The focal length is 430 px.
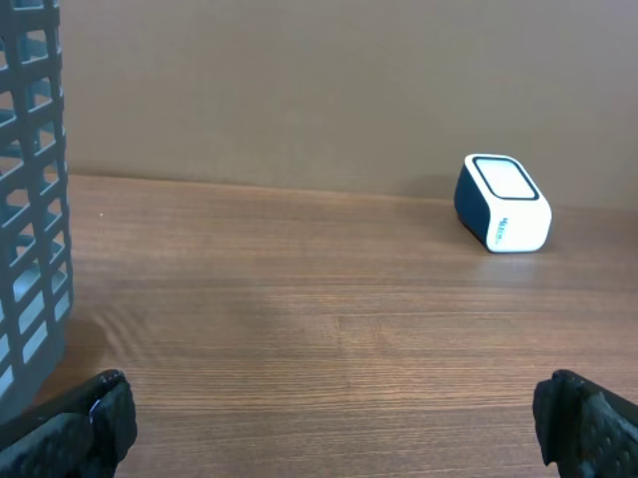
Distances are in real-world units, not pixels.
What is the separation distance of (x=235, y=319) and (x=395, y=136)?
364mm

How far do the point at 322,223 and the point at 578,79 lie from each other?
41.6 centimetres

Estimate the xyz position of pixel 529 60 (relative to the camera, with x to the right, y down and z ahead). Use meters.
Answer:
(0.284, -0.242, 0.565)

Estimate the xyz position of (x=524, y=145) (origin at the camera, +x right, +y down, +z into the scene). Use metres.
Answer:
(0.308, -0.141, 0.630)

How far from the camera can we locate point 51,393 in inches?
11.64

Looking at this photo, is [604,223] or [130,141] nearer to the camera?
[130,141]

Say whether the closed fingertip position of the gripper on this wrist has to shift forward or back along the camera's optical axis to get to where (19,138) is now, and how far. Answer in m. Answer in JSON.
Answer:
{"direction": "forward", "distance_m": 0.119}

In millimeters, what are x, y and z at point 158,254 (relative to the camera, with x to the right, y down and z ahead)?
(-164, 16, 452)

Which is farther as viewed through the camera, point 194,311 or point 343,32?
point 343,32

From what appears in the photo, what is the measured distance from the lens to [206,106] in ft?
1.873

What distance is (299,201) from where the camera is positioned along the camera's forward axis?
60.0 cm

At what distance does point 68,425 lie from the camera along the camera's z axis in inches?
3.00

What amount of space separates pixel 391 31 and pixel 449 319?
364 millimetres

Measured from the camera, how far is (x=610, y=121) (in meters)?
0.619

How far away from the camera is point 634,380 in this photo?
0.354 m

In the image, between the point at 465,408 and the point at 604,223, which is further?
the point at 604,223

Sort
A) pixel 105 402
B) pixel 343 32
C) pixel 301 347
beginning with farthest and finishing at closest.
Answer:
pixel 343 32
pixel 301 347
pixel 105 402

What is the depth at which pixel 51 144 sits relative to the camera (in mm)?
246

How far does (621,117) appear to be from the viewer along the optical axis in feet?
2.022

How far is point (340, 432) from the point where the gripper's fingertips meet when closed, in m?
0.216

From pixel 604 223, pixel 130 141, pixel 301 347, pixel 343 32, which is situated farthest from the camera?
pixel 604 223

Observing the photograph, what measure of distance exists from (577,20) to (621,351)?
0.424 meters

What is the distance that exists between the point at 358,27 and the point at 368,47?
0.027 m

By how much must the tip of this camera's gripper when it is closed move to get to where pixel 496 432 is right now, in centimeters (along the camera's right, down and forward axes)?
(12.2, 10.3, 20.3)

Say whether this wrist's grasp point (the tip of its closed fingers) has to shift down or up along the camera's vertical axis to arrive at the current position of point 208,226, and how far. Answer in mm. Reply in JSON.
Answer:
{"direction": "up", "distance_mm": 49}

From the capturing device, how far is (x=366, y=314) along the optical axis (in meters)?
0.401

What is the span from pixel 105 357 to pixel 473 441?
0.891 feet
